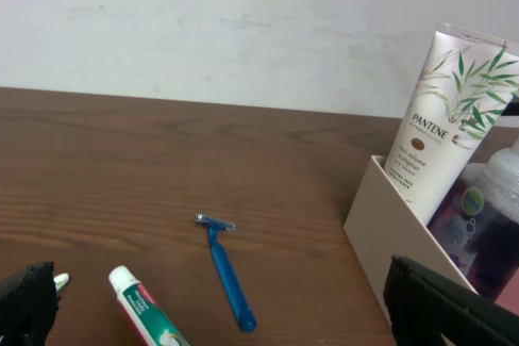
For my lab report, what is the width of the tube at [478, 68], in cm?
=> The tube at [478, 68] measures 5.8 centimeters across.
